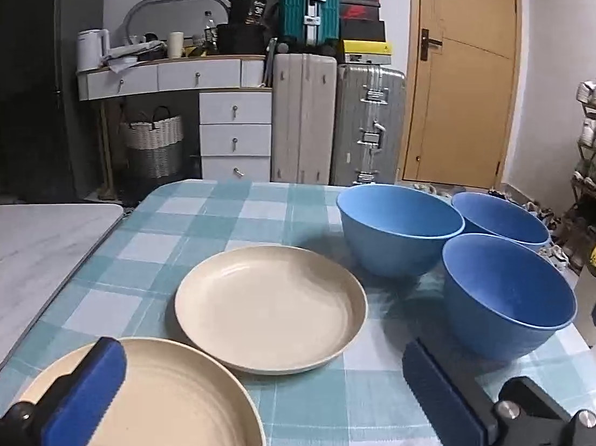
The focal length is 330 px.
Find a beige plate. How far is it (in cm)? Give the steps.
Pixel: (272, 308)
Edges: (175, 309), (367, 309)
Span in pixels = 367 - 175 = 192 px
True span ≈ 19.4 cm
Depth = focal length × true span / span in pixels = 330 × 19.4 / 192 = 33.3 cm
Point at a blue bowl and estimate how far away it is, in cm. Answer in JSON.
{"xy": [395, 250], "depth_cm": 34.1}
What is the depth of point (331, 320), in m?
0.34
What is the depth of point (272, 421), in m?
0.24
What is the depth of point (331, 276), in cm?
38.7
